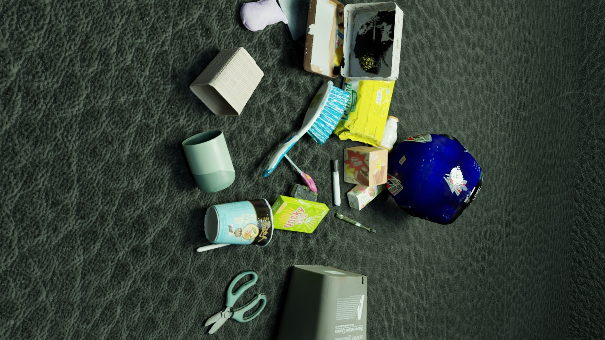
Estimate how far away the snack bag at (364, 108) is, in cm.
117.2
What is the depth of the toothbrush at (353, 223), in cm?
125.1
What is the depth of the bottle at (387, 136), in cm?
125.1
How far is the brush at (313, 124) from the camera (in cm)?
104.3
